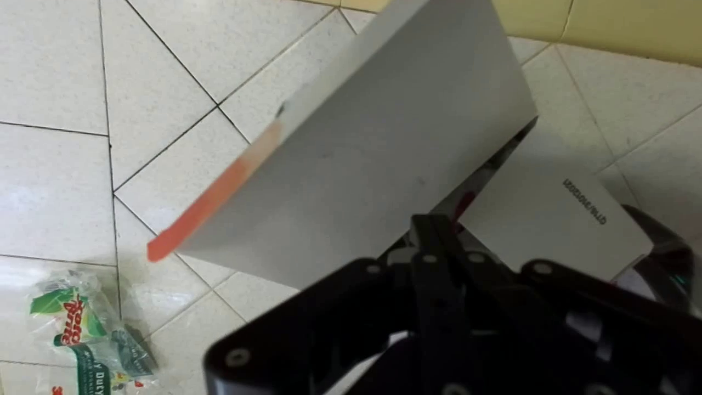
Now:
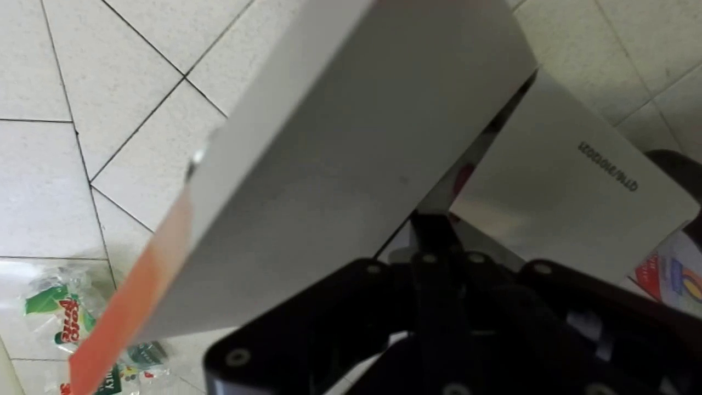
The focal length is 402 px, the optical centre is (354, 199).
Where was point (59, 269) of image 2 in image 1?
[69, 271]
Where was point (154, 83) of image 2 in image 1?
[190, 108]
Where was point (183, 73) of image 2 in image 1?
[216, 103]
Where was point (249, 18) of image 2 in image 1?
[282, 62]
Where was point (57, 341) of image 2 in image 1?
[55, 343]
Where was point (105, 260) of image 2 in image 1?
[114, 266]
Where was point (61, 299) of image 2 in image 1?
[66, 302]
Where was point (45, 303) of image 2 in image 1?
[49, 304]
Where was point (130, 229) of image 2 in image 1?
[144, 238]
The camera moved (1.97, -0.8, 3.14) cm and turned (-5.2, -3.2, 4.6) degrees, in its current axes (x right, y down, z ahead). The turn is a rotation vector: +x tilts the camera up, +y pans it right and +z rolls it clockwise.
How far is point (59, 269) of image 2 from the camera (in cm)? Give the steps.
In image 1: (69, 271)
Lens distortion: small
With the camera's turn undone = (69, 271) rotated by (5.2, 3.2, -4.6) degrees = (110, 252)
Parallax in x = 110 - 59 = 51 px
Pixels from centre = 110 - 354 = -244 px
Depth = (focal length * move right - pixels from centre * move ahead) / parallax = (402 * 1.97 - (-244) * 3.14) / 51 = (791.94 - (-766.16)) / 51 = 1558.1 / 51 = 30.6 cm
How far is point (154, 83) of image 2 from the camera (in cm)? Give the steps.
In image 1: (190, 108)
Lens distortion: small
With the camera's turn undone = (190, 108) rotated by (5.2, 3.2, -4.6) degrees = (204, 84)
Parallax in x = 204 - 154 = 50 px
Pixels from centre = 204 - 354 = -150 px
Depth = (focal length * move right - pixels from centre * move ahead) / parallax = (402 * 1.97 - (-150) * 3.14) / 50 = (791.94 - (-471)) / 50 = 1262.94 / 50 = 25.3 cm
